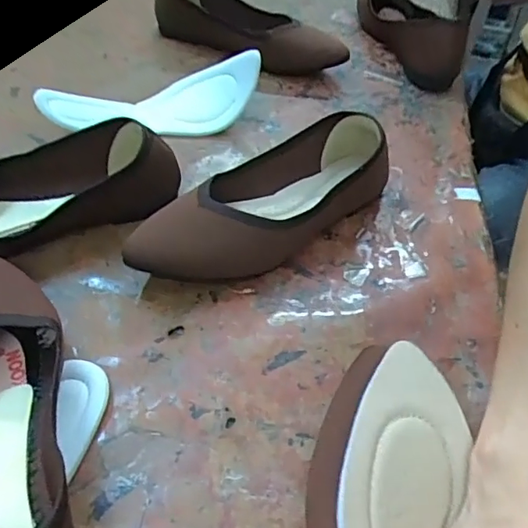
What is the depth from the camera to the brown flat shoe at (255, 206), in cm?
42.7
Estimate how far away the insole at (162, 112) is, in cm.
51.9
